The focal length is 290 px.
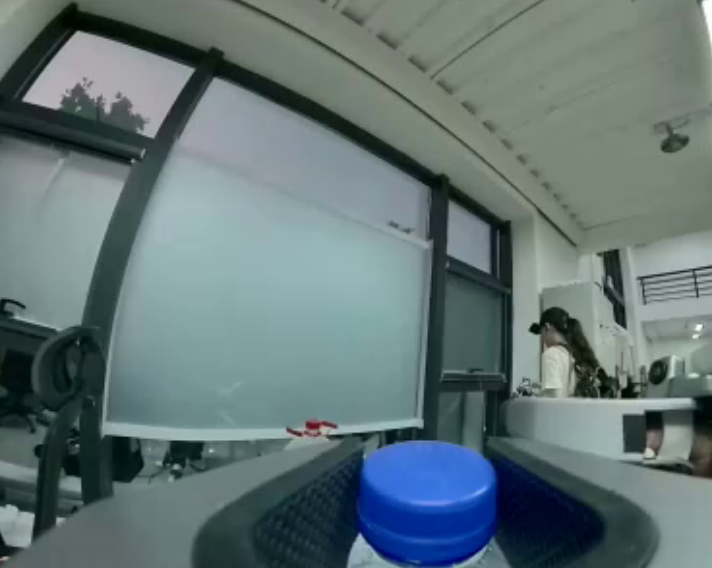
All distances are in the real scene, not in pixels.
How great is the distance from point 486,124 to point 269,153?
1490 millimetres

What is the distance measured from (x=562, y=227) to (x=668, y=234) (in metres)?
1.223

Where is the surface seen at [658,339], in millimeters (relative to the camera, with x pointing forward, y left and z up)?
(4663, -7323, -1310)

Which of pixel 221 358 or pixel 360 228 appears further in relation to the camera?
pixel 360 228

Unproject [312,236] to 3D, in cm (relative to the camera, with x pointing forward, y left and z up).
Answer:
(153.9, 23.0, 24.7)

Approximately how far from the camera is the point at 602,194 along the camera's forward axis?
211.0 cm

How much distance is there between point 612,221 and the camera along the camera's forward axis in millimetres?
2457

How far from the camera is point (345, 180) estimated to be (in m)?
1.696

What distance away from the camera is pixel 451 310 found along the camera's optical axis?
6.421 feet

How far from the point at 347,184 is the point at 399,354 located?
106.5cm

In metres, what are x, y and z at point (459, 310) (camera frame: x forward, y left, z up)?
(1.994, -0.741, -0.188)

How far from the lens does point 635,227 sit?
7.415 ft

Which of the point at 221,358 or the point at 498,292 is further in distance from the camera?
the point at 498,292

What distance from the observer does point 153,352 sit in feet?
3.602

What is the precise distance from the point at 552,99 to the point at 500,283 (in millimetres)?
1447

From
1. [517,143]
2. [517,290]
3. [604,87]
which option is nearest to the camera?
[604,87]

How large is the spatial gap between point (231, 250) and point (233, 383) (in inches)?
23.18

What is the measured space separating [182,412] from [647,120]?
3.178 meters

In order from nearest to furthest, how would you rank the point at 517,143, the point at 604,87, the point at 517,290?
the point at 604,87 → the point at 517,143 → the point at 517,290

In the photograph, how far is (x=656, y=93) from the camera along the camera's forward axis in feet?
3.399

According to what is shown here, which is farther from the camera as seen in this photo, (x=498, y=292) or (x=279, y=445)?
(x=498, y=292)

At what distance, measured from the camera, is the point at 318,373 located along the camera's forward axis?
1.442 m

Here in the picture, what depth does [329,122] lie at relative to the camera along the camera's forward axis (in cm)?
165.7
